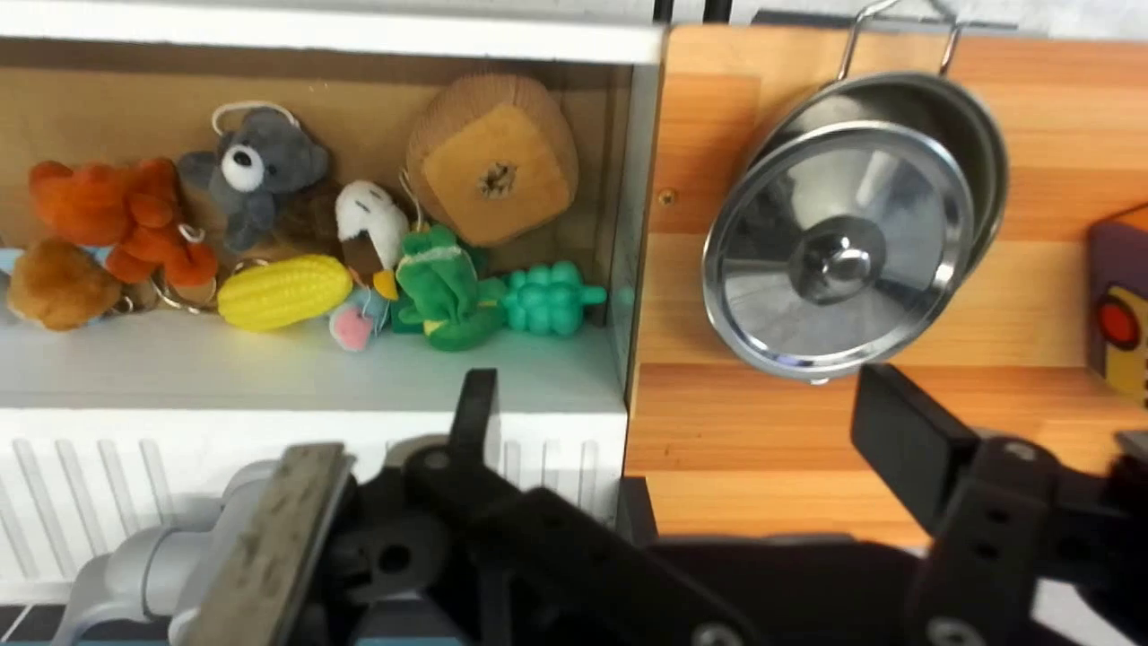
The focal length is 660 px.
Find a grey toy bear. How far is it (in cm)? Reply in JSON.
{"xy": [269, 162], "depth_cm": 30.2}
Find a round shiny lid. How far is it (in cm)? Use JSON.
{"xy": [835, 258], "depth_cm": 25.3}
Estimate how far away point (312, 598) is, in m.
0.082
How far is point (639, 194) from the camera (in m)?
0.284
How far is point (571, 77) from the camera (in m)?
0.321
